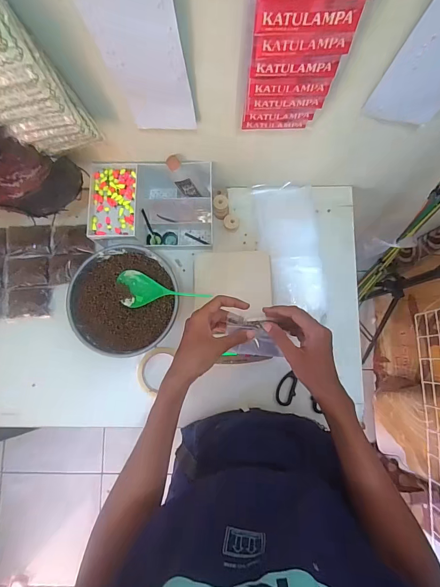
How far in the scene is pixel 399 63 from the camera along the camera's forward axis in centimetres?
39.9

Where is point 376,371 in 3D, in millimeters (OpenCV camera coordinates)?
(613, 306, 1319)

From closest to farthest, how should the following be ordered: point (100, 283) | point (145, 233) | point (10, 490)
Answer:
point (100, 283) → point (145, 233) → point (10, 490)

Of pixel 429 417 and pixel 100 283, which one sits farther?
pixel 429 417

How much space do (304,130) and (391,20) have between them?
0.186 metres

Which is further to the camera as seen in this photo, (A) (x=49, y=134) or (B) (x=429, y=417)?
(B) (x=429, y=417)

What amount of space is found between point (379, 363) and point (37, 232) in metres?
1.235

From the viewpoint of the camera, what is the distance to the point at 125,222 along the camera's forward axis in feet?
2.081

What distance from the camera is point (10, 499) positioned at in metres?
1.507

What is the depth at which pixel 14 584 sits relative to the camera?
122.4 cm

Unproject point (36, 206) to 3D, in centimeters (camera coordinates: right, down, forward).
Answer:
(-31.4, -14.9, 57.7)

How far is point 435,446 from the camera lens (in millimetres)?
828

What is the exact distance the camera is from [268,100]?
0.441 metres

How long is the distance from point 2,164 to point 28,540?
177.3 centimetres

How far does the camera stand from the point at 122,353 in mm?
592

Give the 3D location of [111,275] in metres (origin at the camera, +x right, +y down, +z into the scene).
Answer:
(-0.204, -0.034, 0.633)

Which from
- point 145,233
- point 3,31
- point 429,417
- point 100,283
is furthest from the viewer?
point 429,417

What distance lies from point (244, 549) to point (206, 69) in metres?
0.515

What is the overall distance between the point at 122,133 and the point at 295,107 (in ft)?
0.914

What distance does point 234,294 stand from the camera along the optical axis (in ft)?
1.994

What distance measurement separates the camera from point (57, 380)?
82.4cm

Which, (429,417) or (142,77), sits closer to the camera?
(142,77)

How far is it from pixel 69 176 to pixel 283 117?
378 millimetres
